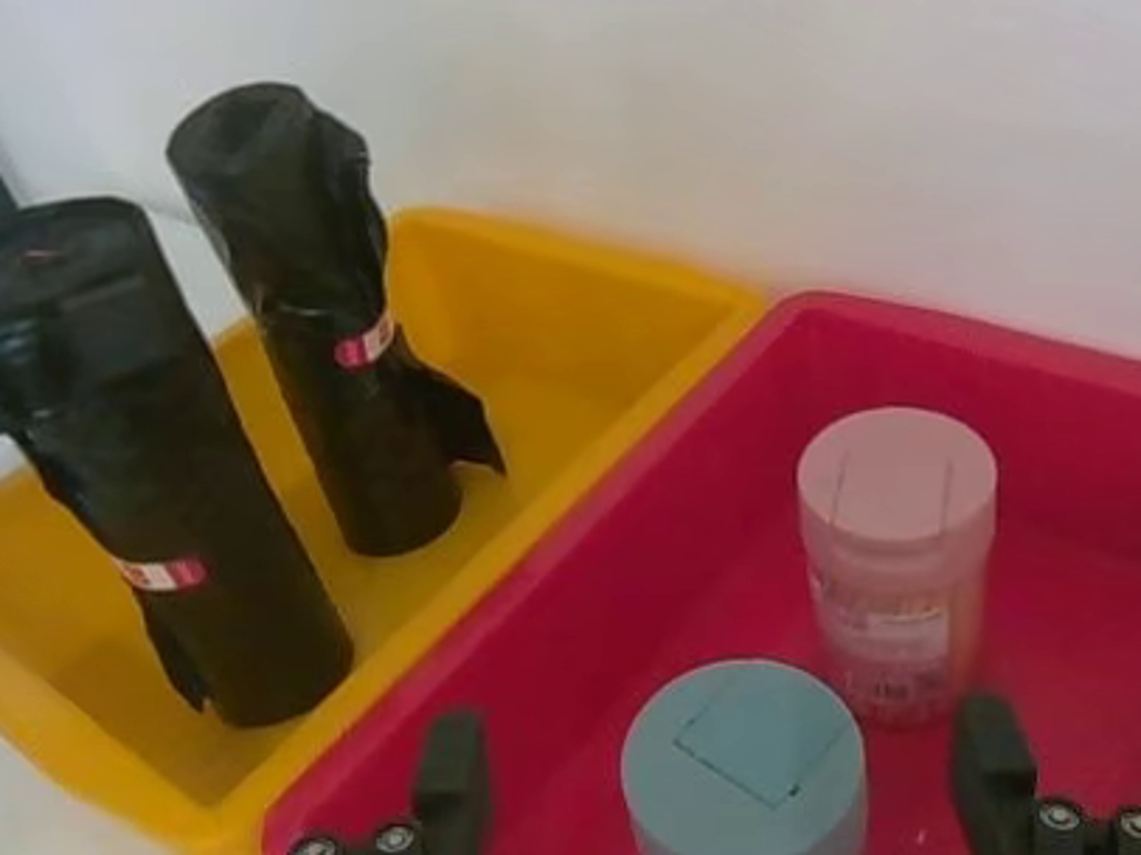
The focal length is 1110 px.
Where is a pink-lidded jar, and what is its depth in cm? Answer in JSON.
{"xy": [897, 482], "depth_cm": 27.6}
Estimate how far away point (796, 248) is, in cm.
37.4
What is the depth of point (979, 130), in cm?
30.9
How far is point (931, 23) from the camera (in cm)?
29.8
